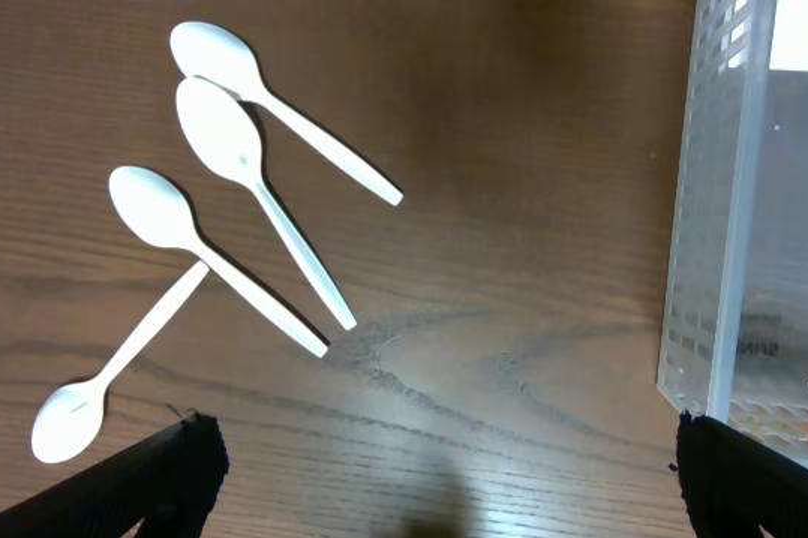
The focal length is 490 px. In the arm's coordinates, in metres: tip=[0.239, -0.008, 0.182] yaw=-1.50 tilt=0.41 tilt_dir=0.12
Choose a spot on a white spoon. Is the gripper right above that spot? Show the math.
White spoon: pixel (69, 418)
Where the gripper would land: (450, 313)
Gap right in the picture ≈ -0.236 m
Gap up in the picture ≈ -0.068 m
Picture right, in the arm's axes = (cos(yaw), sin(yaw)) = (cos(-1.50), sin(-1.50)) = (0.071, -0.997)
Picture up, in the arm's axes = (-sin(yaw), cos(yaw)) = (0.997, 0.071)
Move = gap right · picture right + gap up · picture up = -0.236 · (0.071, -0.997) + (-0.068) · (0.997, 0.071) = (-0.085, 0.230) m
Target = tip + move = (0.239, -0.008) + (-0.085, 0.230) = (0.154, 0.222) m
Distance to move = √((-0.085)² + 0.230²) = 0.245 m
Lined up (within 0.02 m)? 0.245 ≥ 0.02, so no
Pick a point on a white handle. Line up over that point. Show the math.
White handle: pixel (249, 289)
Where the gripper would land: (450, 313)
Gap right in the picture ≈ -0.120 m
Gap up in the picture ≈ 0.013 m
Picture right, in the arm's axes = (cos(yaw), sin(yaw)) = (cos(-1.50), sin(-1.50)) = (0.071, -0.997)
Picture up, in the arm's axes = (-sin(yaw), cos(yaw)) = (0.997, 0.071)
Move = gap right · picture right + gap up · picture up = -0.120 · (0.071, -0.997) + 0.013 · (0.997, 0.071) = (0.004, 0.121) m
Target = tip + move = (0.239, -0.008) + (0.004, 0.121) = (0.243, 0.113) m
Distance to move = √(0.004² + 0.121²) = 0.121 m
Lined up already (within 0.02 m)? 0.121 ≥ 0.02, so no
